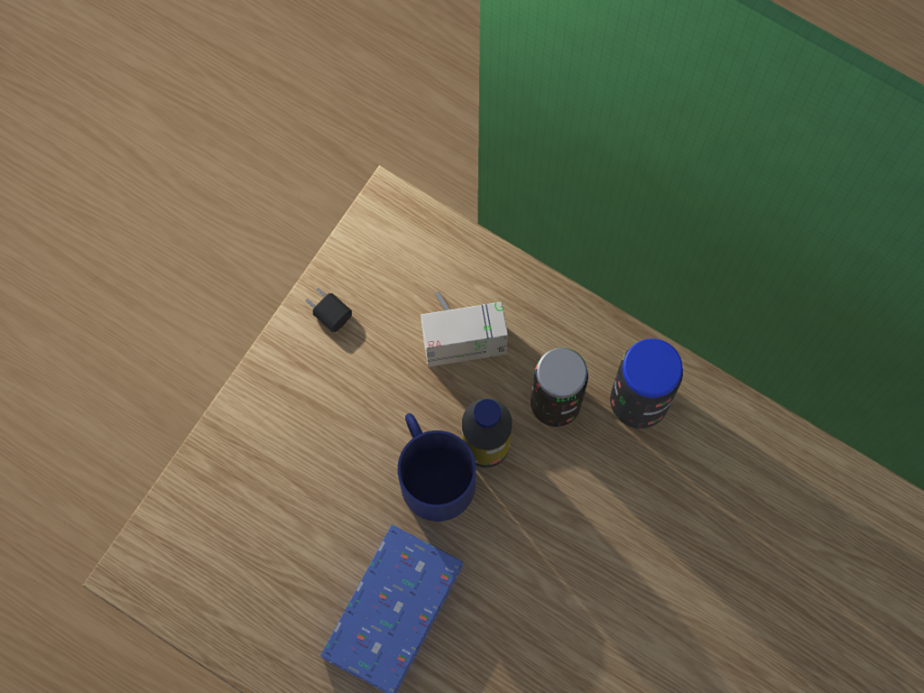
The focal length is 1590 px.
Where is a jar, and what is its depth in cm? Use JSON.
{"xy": [559, 387], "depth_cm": 176.6}
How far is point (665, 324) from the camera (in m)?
2.694
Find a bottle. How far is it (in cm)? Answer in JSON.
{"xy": [487, 431], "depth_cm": 176.3}
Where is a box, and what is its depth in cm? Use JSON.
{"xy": [465, 334], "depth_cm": 185.1}
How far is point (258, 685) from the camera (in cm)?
181.7
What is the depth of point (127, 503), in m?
2.791
